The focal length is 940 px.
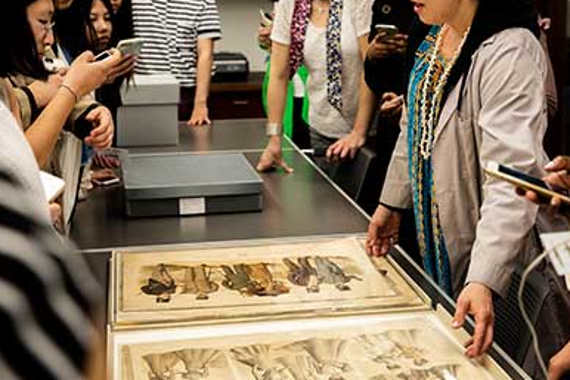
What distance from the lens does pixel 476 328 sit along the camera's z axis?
1.53 metres

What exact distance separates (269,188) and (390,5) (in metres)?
1.01

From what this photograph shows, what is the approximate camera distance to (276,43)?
147 inches

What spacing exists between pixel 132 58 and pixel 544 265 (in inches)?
53.3

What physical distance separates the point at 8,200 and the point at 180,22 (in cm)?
405

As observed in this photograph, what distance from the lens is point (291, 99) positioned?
4.09 meters

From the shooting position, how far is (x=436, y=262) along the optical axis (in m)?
2.19

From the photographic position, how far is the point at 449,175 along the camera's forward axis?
2.04 meters

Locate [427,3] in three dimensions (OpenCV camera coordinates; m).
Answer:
(0.31, -0.40, 2.01)

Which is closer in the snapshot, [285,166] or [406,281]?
[406,281]

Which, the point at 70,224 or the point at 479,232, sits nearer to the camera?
the point at 479,232

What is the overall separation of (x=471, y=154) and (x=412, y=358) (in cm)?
63

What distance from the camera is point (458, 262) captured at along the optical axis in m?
2.10

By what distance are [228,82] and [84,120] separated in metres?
3.07

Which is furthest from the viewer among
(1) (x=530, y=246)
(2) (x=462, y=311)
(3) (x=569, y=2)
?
(3) (x=569, y=2)

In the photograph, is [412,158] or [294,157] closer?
[412,158]

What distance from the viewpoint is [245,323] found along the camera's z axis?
5.64ft

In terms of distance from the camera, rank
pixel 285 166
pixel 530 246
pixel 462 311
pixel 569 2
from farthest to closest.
1. pixel 569 2
2. pixel 285 166
3. pixel 530 246
4. pixel 462 311

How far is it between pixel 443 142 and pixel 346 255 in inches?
13.0

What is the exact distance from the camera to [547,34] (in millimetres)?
4067

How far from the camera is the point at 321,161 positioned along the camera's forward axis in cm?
362

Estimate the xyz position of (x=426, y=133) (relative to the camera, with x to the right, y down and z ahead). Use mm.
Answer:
(319, -127, 2116)

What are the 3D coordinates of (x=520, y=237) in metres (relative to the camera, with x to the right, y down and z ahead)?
(0.44, 0.09, 1.74)
